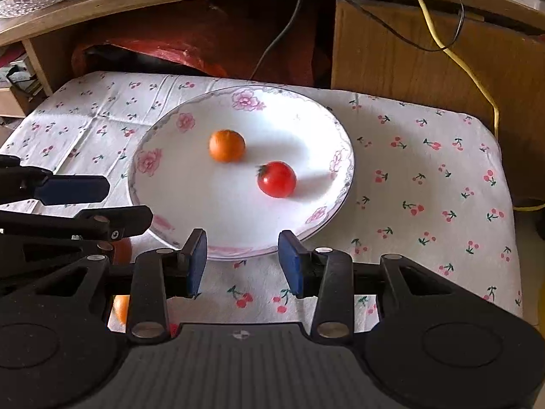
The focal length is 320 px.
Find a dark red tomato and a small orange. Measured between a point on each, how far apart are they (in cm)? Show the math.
Dark red tomato: at (275, 176), depth ≈ 24.0 cm
Small orange: at (225, 145), depth ≈ 27.2 cm
Offset in the image plane ≈ 4.7 cm
Depth offset = 27.2 - 24.0 = 3.2 cm
Distance = sqrt(offset in the image plane^2 + depth offset^2) = sqrt(4.7^2 + 3.2^2) = 5.7 cm
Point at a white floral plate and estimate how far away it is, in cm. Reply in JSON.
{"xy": [173, 176], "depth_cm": 27.5}
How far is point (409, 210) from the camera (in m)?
0.229
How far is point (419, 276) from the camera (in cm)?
7.1
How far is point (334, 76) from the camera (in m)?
0.321
